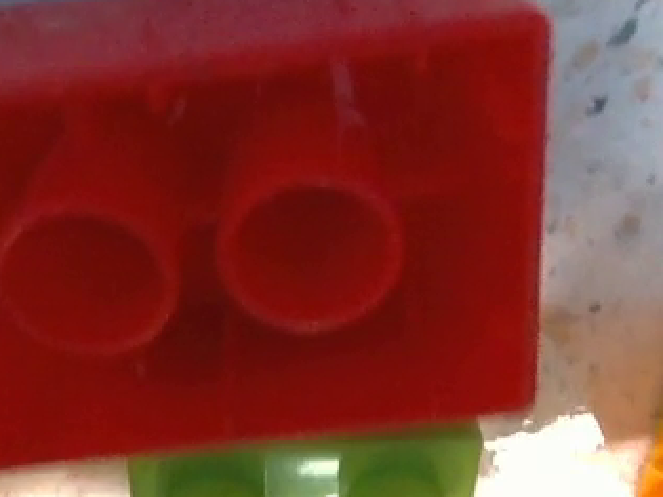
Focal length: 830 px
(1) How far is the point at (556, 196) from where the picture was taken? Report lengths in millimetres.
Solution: I'd say 82 mm.
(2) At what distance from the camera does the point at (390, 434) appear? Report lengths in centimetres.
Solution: Roughly 7.7 cm.
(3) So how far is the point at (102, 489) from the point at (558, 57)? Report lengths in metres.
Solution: It comes to 0.071 m.
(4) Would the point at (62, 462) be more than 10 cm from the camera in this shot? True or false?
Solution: false
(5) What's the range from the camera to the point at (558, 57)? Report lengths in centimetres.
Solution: The depth is 7.4 cm.
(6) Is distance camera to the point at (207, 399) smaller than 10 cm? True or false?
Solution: true
